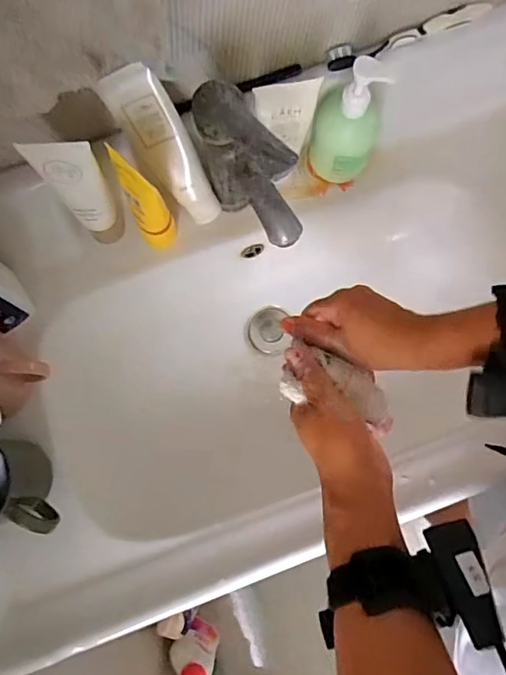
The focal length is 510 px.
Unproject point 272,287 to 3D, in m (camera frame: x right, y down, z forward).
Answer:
(0.026, -0.067, 0.674)

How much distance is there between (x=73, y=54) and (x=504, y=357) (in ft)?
1.110

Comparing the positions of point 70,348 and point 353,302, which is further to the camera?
point 70,348

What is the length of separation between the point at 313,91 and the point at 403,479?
37.6 cm

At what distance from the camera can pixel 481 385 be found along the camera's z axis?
0.353 metres

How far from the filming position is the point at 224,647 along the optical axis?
4.284ft

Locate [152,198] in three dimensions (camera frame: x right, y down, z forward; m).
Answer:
(-0.095, -0.131, 0.477)

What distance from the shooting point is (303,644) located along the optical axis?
4.577ft

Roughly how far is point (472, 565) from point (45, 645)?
38.2cm

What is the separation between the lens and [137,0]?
27.7cm

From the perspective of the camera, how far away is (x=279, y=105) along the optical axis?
1.564 feet

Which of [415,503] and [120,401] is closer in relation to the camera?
[415,503]

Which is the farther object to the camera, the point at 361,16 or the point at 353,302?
the point at 361,16

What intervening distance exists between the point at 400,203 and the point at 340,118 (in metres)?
0.143

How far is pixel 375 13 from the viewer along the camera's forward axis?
0.502 metres

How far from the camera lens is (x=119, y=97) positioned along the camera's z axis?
18.13 inches

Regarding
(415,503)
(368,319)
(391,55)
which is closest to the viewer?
(368,319)

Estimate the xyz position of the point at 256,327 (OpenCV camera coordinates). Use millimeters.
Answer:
(5, -13, 672)

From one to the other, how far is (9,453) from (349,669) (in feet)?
1.210

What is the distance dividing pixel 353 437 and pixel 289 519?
0.588 ft

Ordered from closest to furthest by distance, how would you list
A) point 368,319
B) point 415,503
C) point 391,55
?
1. point 368,319
2. point 415,503
3. point 391,55

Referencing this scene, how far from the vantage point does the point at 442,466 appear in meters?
0.504

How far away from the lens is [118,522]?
20.31 inches
